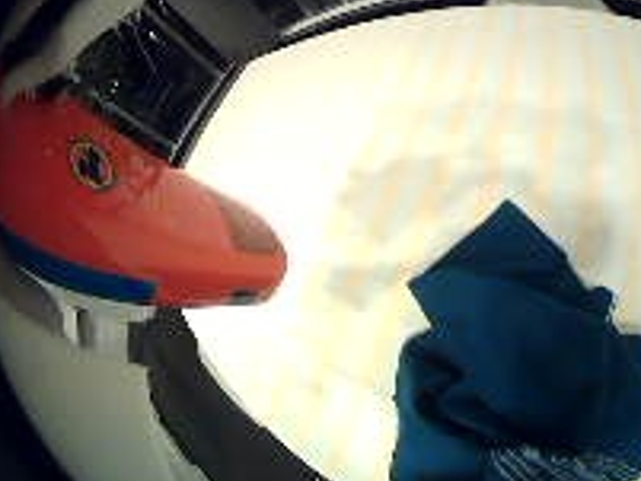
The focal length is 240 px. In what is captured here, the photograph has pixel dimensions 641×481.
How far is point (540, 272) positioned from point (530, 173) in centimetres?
13.0

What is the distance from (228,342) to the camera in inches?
19.46

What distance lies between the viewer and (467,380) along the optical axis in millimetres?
188

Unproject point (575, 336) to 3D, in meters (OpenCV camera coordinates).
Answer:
(0.176, 0.085, 0.109)

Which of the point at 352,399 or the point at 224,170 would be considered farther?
the point at 224,170

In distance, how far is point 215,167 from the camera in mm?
759

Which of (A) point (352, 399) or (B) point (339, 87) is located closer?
(A) point (352, 399)

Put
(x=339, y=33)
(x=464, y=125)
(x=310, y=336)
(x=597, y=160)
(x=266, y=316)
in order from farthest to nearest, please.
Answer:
(x=339, y=33)
(x=266, y=316)
(x=310, y=336)
(x=464, y=125)
(x=597, y=160)

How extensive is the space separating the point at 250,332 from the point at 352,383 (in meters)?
0.23

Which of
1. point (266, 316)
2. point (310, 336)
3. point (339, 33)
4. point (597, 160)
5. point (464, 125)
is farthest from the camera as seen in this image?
point (339, 33)

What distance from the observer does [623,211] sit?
12.3 centimetres

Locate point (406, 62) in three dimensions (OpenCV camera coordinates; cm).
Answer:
(15.0, -35.5, 37.8)

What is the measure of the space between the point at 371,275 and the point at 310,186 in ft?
0.68

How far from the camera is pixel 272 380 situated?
0.40 m

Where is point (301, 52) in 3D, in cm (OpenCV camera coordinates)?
(-10.9, -61.9, 69.1)

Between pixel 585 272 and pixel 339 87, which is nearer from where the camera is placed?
pixel 585 272

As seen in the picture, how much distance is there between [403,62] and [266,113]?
16.70 inches

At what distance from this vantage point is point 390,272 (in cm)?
30.0

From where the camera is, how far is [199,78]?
322.6 cm

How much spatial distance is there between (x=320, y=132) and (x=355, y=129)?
0.09 metres

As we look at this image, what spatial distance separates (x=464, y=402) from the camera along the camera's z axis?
0.18m

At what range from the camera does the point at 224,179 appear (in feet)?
2.23

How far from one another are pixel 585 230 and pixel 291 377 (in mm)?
442
